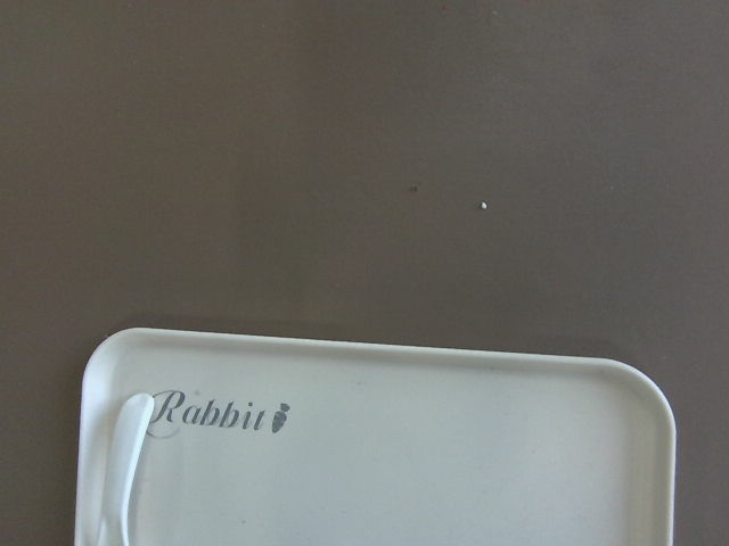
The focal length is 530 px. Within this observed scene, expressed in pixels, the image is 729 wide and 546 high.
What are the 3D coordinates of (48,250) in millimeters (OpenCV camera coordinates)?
(-190, -12, 315)

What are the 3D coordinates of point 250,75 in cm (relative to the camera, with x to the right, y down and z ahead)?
(-6.5, -11.1, 29.7)

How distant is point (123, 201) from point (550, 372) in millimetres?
256

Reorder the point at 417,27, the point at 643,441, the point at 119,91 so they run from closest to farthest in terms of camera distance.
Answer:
the point at 643,441, the point at 417,27, the point at 119,91

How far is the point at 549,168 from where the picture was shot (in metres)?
0.271

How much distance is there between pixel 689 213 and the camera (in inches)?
10.24

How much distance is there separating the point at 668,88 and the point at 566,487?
20.7 centimetres

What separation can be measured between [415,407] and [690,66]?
222 millimetres

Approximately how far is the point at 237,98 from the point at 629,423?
270 mm

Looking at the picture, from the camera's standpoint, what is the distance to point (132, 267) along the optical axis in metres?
0.306

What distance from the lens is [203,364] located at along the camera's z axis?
0.973ft

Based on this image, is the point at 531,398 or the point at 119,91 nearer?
the point at 531,398

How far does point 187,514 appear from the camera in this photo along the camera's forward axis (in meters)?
0.296

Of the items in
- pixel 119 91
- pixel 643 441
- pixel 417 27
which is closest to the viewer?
pixel 643 441

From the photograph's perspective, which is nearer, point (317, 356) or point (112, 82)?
point (317, 356)

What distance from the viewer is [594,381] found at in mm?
264

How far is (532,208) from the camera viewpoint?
272 millimetres

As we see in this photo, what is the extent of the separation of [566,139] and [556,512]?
0.190m

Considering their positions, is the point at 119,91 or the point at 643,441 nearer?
the point at 643,441

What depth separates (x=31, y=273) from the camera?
317mm

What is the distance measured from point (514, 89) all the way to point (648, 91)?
0.216 ft

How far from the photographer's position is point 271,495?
0.289 meters

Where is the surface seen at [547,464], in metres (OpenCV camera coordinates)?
(0.092, 0.098, 0.267)
